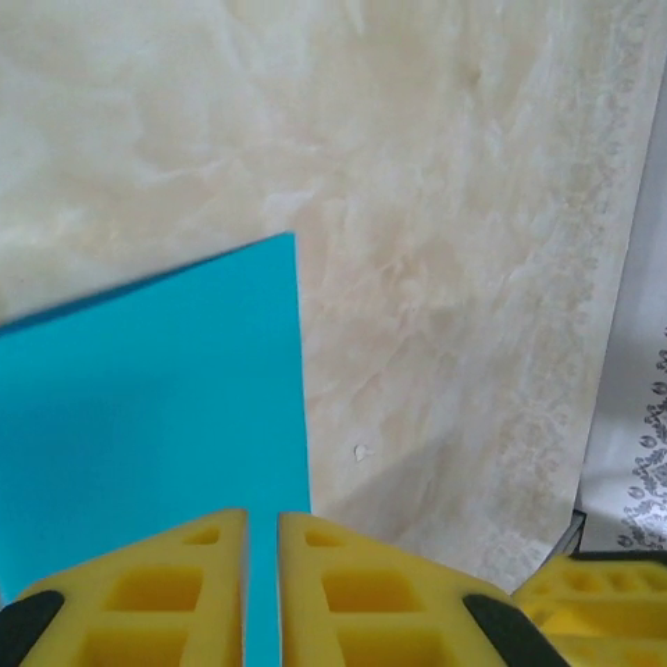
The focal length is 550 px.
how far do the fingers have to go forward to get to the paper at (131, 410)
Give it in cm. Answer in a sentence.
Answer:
For the fingertips to be even with the paper at (131, 410), the arm must advance 4 centimetres.
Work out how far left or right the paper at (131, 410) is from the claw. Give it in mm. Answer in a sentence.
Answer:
The arm's lateral step to align the jaws with the paper at (131, 410) is 30 millimetres to the left.
